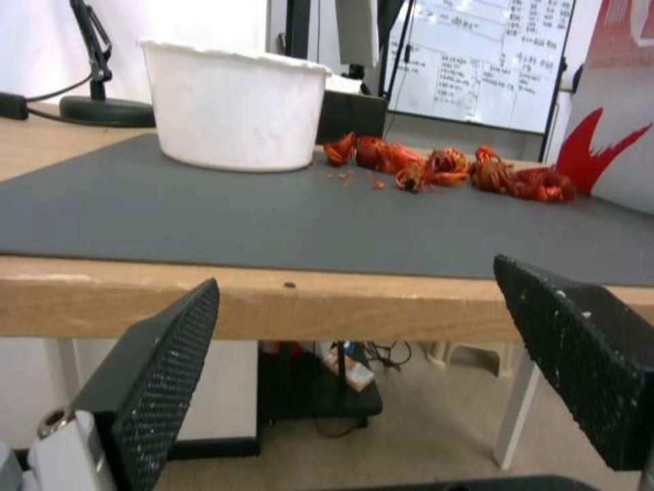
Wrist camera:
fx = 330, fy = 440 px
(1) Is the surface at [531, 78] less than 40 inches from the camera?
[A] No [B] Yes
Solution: [A] No
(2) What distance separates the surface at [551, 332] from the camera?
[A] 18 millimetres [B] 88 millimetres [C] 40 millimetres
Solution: [B] 88 millimetres
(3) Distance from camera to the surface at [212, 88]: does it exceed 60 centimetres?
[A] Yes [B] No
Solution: [B] No
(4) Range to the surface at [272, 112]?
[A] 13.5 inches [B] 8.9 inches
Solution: [A] 13.5 inches
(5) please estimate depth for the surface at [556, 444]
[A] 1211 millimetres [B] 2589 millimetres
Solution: [A] 1211 millimetres
